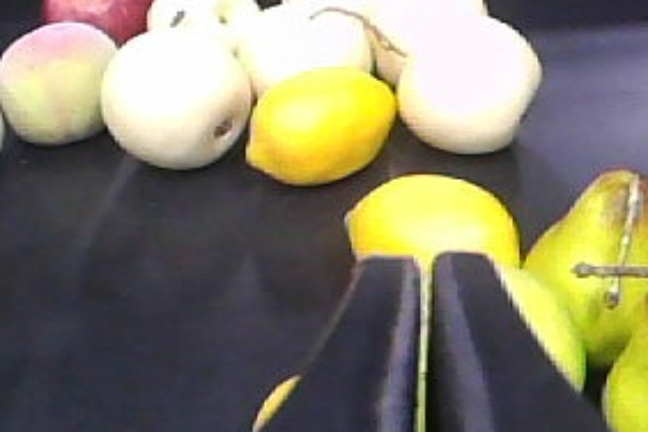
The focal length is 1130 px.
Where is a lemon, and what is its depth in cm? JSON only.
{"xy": [320, 122], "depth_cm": 63.3}
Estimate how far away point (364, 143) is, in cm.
64.8
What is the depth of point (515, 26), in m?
0.84
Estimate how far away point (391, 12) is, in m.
0.73
